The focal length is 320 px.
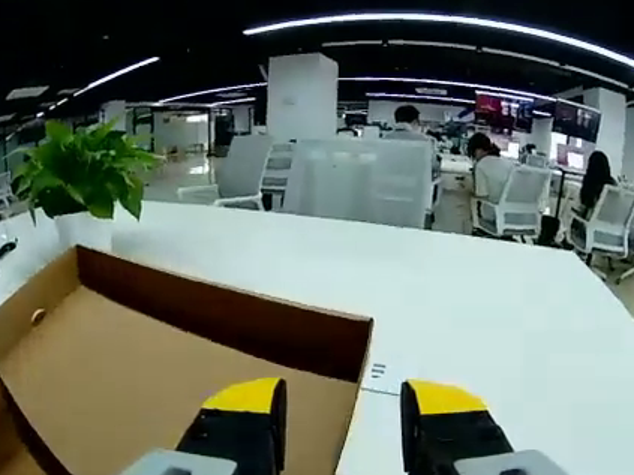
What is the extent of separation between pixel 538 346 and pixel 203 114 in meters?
4.952

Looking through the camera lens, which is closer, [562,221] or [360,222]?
[360,222]

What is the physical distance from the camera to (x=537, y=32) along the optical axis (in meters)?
2.368

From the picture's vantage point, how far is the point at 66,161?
0.478 m

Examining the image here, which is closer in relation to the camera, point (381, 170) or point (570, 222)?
point (381, 170)

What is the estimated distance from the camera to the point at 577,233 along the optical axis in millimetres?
1977

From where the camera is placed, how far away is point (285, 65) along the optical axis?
16.107 feet

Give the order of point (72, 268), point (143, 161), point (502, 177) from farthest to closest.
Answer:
point (502, 177) > point (143, 161) > point (72, 268)

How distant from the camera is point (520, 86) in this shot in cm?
406.3

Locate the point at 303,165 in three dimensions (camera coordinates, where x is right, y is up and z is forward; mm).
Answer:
(-45, 237, 1025)

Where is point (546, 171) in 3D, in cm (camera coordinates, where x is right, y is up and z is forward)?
(183.0, 53.6, 201.2)

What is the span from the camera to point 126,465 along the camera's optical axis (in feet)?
0.379

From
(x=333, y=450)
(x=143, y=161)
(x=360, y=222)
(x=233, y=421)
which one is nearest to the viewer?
(x=233, y=421)

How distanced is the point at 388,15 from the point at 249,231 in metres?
3.352

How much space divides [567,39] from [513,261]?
3.768 meters

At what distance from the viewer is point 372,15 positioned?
2921mm

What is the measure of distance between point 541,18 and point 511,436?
393.8cm

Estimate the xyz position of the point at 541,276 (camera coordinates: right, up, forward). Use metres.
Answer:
(0.486, -0.085, 0.557)

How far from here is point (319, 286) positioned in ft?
1.766

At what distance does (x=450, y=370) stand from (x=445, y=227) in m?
2.561

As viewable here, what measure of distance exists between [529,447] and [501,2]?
3.633 metres

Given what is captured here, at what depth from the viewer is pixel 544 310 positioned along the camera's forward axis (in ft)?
1.415
